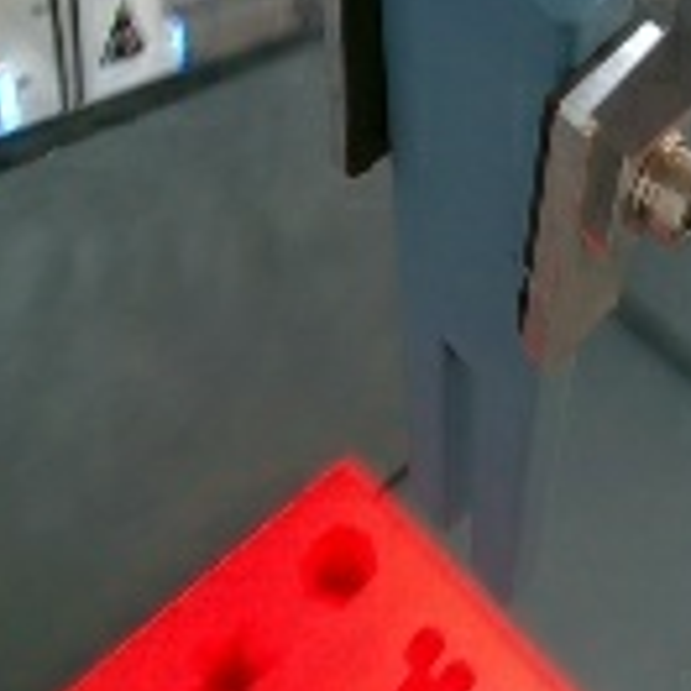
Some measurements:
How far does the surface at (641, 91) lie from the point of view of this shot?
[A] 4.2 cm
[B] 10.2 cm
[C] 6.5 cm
[B]

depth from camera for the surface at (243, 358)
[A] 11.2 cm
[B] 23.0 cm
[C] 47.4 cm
[C]

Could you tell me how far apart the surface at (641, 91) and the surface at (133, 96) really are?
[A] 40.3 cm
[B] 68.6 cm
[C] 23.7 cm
[A]

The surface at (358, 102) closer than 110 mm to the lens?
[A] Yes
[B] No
[B]

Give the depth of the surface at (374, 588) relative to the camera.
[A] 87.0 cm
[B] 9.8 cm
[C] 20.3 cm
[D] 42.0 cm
[D]

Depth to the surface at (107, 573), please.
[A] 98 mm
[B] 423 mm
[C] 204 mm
[B]

